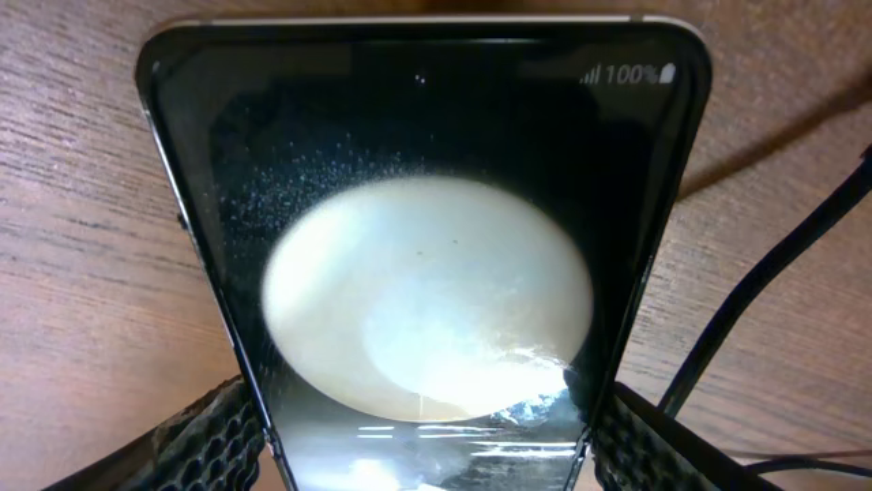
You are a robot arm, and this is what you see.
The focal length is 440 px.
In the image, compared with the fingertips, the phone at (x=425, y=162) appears higher.
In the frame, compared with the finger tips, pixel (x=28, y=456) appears lower.
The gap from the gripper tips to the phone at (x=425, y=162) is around 5.5 cm.
